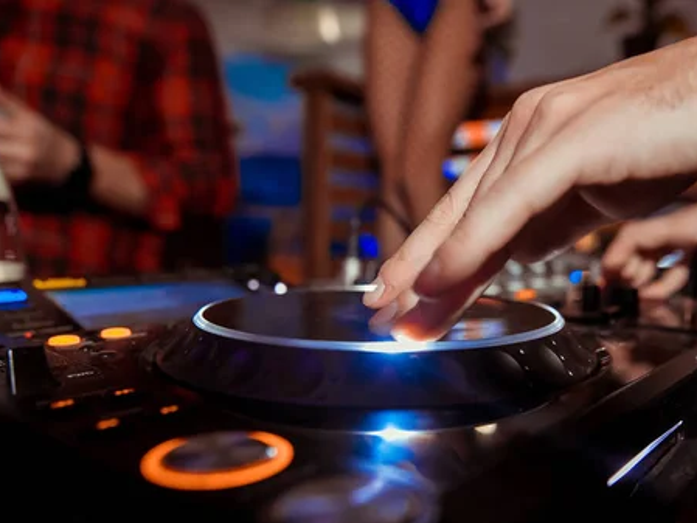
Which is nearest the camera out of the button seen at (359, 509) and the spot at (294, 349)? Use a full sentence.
The button seen at (359, 509) and the spot at (294, 349) differ in depth, and the closer of them is the button seen at (359, 509).
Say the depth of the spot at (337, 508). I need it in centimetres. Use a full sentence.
Seen from the camera, the spot at (337, 508) lies at a depth of 21.7 cm.
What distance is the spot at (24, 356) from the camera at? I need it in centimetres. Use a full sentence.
The spot at (24, 356) is at a depth of 28.4 cm.
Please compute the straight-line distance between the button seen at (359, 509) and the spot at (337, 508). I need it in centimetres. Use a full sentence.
The 3D distance between the button seen at (359, 509) and the spot at (337, 508) comes to 0.6 cm.
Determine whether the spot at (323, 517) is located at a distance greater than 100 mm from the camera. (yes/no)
yes
